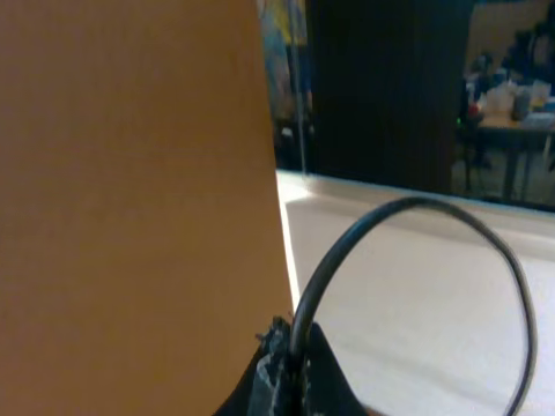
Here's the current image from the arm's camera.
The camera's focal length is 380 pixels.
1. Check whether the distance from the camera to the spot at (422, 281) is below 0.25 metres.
no
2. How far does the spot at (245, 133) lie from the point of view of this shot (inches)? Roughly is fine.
~19 inches
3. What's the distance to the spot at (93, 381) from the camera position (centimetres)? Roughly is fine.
~37 centimetres
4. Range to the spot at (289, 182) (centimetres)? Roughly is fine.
~63 centimetres
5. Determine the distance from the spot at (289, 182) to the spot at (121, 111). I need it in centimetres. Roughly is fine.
~32 centimetres
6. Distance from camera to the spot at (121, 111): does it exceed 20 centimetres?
yes
